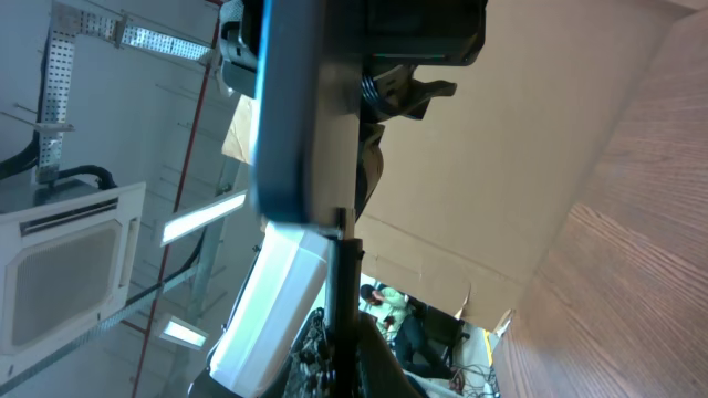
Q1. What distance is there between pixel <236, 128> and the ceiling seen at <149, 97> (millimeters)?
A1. about 2169 mm

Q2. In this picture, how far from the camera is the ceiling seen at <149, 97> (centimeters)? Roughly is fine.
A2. about 258 cm

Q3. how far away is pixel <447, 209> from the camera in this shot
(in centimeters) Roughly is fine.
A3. about 90 cm

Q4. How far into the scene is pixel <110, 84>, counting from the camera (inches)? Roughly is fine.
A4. about 90 in

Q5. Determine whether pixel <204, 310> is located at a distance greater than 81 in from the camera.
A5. yes

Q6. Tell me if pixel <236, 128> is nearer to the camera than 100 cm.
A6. yes

